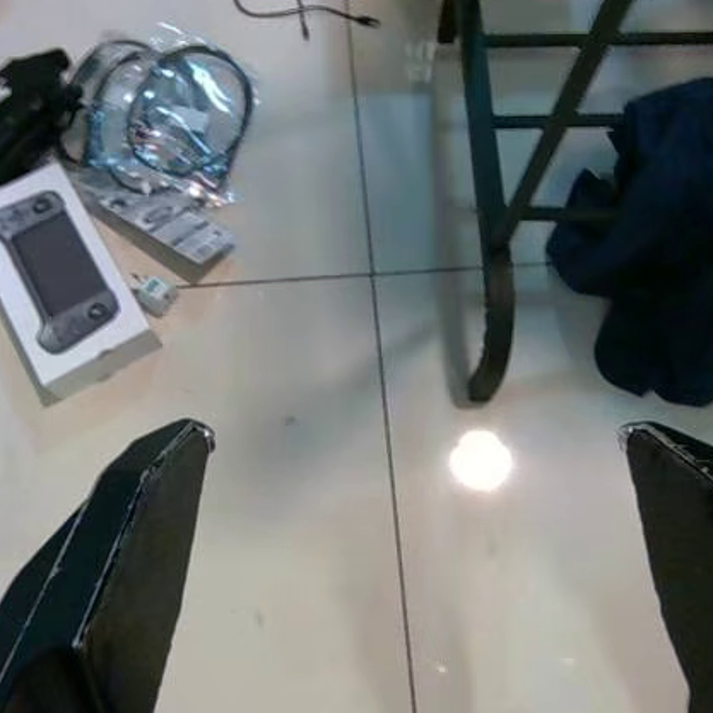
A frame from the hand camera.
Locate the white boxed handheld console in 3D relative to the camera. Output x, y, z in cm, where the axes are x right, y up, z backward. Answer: (-30.4, 4.2, -72.8)
